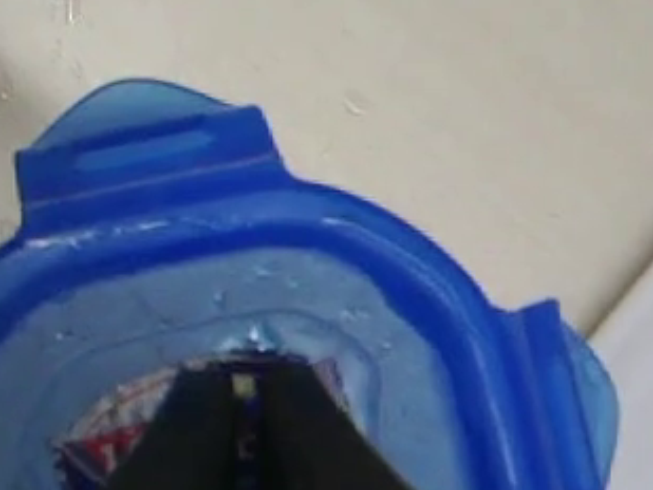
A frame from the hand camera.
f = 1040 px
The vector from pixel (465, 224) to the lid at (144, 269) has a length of 22 cm.
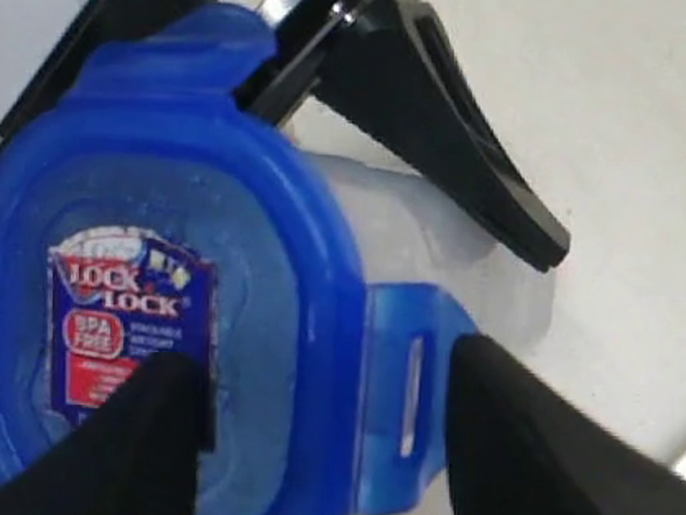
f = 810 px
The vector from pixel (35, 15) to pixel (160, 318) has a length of 8 cm.
